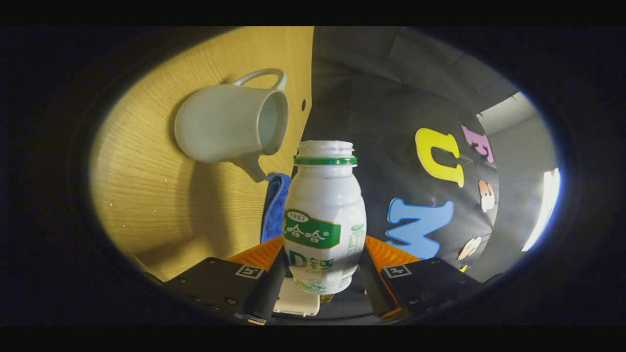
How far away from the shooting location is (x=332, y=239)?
0.087 m

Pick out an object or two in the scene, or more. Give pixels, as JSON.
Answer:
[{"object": "lidless teapot", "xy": [230, 122]}, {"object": "worktop", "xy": [146, 196]}]

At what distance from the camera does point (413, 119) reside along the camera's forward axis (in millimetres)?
490

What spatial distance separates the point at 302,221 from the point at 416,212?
1.890ft

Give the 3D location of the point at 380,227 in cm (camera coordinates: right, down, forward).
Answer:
(24.3, 16.2, 48.0)

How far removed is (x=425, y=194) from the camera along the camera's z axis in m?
0.474

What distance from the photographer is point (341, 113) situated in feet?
1.811

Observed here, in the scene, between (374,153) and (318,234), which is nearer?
(318,234)

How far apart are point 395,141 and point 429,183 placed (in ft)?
0.817

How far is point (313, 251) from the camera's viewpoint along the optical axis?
0.091 meters

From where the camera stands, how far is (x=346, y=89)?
489 mm

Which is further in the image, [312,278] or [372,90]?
[372,90]

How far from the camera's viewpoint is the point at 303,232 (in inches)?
3.50

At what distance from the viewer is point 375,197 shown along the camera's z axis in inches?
19.30

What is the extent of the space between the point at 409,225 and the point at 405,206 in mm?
93

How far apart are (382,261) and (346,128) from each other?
572 mm

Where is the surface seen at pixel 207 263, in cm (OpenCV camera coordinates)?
(-7.0, 5.7, 6.2)
